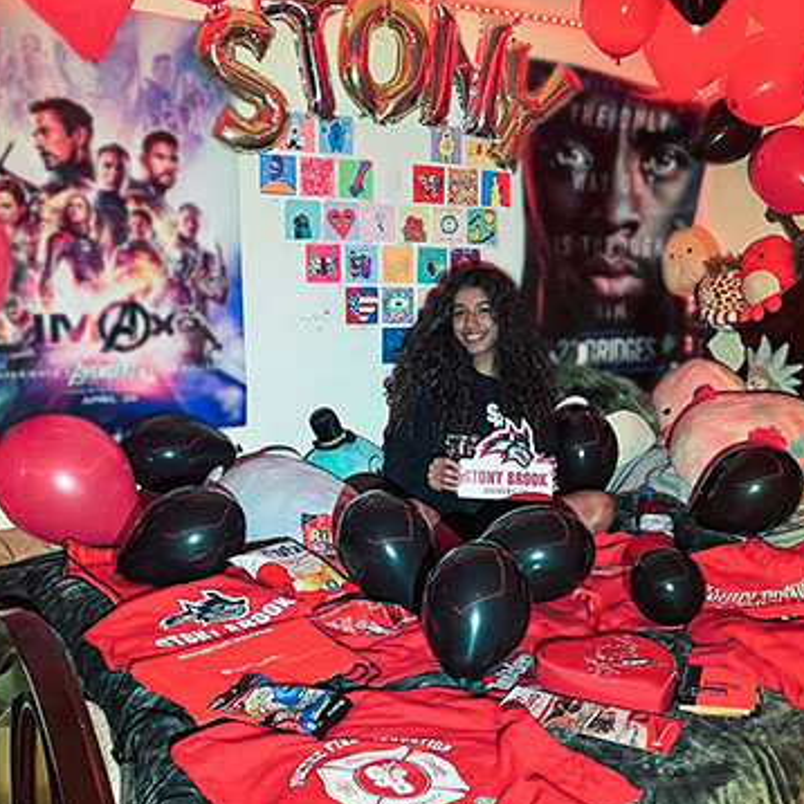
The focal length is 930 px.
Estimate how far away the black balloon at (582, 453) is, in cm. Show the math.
Opposite edges: (586, 404), (586, 490)
Physical size: about 24.9 cm
Size in the image = 490 - 404 = 86 px
Distance = focal length * physical size / size in the image = 930 * 24.9 / 86 = 269.3 cm
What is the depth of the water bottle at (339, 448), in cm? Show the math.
Opposite edges: (309, 415), (381, 472)
Physical size: about 28.8 cm
Size in the image = sqrt((381 - 309)^2 + (472 - 415)^2) = 92 px
Distance = focal length * physical size / size in the image = 930 * 28.8 / 92 = 291.1 cm
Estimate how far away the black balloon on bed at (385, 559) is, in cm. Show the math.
Opposite edges: (385, 491), (385, 603)
Physical size: about 23.2 cm
Size in the image = 603 - 491 = 112 px
Distance = focal length * physical size / size in the image = 930 * 23.2 / 112 = 192.6 cm
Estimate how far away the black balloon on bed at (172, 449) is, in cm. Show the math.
Opposite edges: (123, 452), (237, 452)
Physical size: about 30.8 cm
Size in the image = 237 - 123 = 114 px
Distance = focal length * physical size / size in the image = 930 * 30.8 / 114 = 251.3 cm
